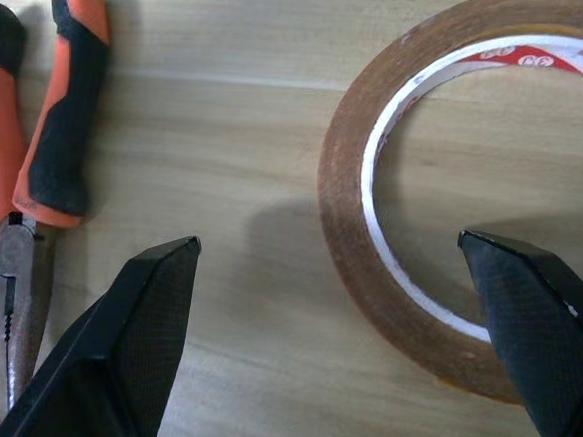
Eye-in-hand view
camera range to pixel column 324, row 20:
0.14 meters.
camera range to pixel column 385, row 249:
0.11 meters.
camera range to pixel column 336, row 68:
0.13 meters.
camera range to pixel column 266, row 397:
0.11 meters.
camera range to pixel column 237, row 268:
0.12 meters.
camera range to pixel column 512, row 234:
0.11 meters.
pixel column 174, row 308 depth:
0.08 meters.
